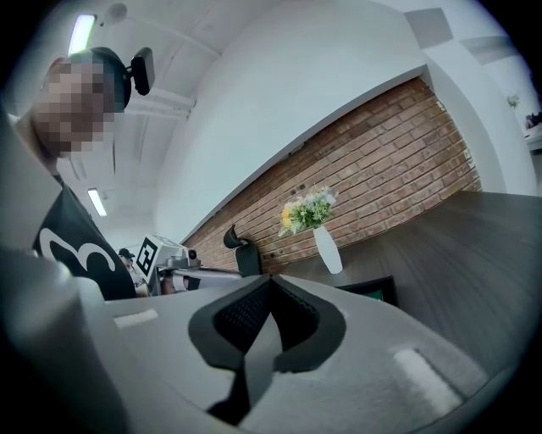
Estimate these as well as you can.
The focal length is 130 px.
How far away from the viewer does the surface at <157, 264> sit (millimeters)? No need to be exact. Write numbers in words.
One hundred forty-four millimetres.
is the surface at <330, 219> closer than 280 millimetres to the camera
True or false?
False.
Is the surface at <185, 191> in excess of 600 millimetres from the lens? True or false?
True.
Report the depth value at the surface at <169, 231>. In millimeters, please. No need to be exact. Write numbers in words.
Two thousand thirty millimetres.
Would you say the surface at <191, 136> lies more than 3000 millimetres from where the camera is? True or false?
False.
